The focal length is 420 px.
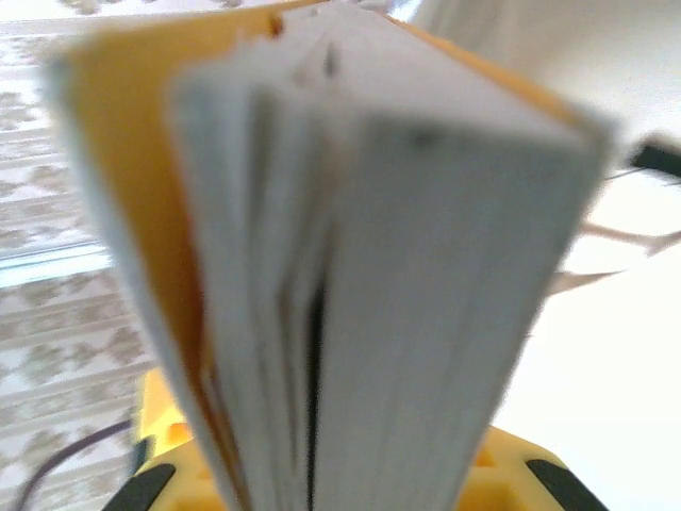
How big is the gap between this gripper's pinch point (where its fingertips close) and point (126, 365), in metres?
0.749

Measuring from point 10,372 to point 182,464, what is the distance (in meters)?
0.832

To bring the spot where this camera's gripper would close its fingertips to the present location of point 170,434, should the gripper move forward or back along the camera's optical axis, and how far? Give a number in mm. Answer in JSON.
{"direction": "forward", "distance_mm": 66}

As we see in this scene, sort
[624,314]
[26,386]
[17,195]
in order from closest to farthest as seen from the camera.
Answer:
[624,314] → [17,195] → [26,386]

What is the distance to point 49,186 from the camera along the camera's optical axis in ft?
1.922

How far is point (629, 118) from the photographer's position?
18.5 cm

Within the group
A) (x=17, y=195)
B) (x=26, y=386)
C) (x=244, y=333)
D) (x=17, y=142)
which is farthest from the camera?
(x=26, y=386)

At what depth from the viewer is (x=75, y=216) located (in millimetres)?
664

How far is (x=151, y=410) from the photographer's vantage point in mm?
164

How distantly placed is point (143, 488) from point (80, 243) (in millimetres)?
812

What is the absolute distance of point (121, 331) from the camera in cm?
73.8

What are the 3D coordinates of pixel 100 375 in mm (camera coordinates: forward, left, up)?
(706, 417, -206)

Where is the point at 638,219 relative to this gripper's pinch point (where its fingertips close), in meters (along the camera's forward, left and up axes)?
(0.091, -0.132, 0.051)

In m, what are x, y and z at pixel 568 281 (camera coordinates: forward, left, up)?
(0.226, -0.123, -0.014)

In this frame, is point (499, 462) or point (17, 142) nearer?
point (499, 462)

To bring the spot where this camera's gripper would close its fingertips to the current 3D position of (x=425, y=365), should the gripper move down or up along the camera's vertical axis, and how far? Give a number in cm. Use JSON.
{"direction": "up", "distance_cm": 2.1}

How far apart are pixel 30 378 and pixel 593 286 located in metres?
0.826

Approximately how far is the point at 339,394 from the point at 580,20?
231 millimetres

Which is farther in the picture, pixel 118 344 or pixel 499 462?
pixel 118 344

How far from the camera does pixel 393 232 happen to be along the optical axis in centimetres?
5.0

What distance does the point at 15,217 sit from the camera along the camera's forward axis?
62.1 centimetres

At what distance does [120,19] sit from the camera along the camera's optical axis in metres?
0.401

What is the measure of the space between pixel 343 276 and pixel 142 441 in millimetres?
147

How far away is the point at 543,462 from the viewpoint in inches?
2.44

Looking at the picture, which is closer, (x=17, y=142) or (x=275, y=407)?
(x=275, y=407)

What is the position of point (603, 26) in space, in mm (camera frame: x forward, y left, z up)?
(190, -120, 106)
